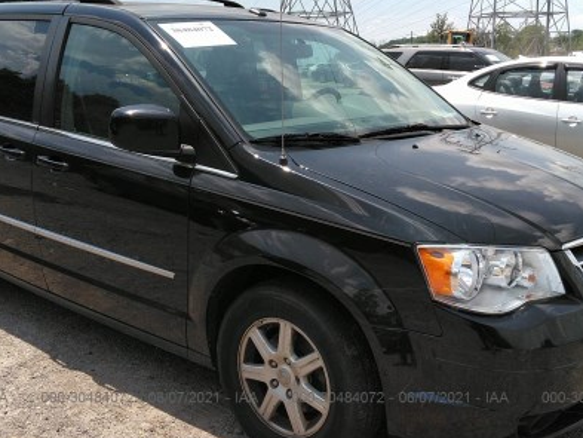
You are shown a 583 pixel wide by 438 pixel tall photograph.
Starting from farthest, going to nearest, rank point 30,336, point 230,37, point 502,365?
point 30,336, point 230,37, point 502,365

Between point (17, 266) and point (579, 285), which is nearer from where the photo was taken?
point (579, 285)

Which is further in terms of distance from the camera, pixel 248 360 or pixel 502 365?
pixel 248 360

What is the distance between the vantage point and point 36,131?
3845 millimetres

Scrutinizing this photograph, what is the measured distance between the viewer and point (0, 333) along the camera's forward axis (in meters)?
4.34

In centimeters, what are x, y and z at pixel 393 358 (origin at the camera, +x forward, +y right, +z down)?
(259, 36, 49)

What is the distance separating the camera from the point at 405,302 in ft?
8.36

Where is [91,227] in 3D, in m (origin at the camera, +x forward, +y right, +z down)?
(3.56, -0.97, 0.04)

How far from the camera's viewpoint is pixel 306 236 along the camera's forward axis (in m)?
2.76

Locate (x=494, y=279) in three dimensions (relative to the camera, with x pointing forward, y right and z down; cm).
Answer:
(253, 69, 21)

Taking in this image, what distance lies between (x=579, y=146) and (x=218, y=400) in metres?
6.27

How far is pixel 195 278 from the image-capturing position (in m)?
3.13

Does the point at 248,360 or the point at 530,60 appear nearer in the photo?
the point at 248,360

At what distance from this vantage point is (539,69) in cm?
883

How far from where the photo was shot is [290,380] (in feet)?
9.48

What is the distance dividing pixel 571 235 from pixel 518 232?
246mm

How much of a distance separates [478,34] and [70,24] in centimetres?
4501

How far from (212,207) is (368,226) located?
0.73 meters

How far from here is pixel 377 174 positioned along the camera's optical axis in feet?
9.50

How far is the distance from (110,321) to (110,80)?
3.89 feet

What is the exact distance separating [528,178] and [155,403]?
202 centimetres

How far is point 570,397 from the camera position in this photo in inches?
102

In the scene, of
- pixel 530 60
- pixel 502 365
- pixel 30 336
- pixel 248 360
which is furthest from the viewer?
pixel 530 60
